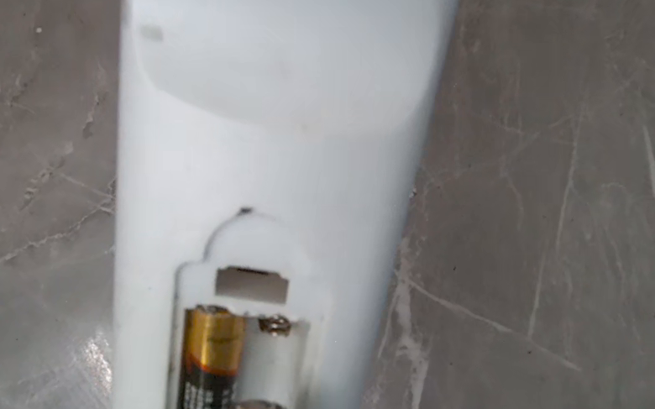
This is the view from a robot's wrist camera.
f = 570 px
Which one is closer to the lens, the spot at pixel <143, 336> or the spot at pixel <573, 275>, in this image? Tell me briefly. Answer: Going with the spot at pixel <143, 336>.
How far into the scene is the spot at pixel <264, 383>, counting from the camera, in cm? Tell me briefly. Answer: I'd say 10.1 cm.
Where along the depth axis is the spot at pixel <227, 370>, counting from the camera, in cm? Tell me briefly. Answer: Roughly 9.7 cm.
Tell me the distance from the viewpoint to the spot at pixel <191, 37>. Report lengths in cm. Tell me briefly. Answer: 8.4 cm or so.
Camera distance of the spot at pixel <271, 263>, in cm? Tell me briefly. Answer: Somewhere near 9.2 cm.
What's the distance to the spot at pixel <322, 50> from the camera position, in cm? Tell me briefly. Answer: It's roughly 8.5 cm from the lens.
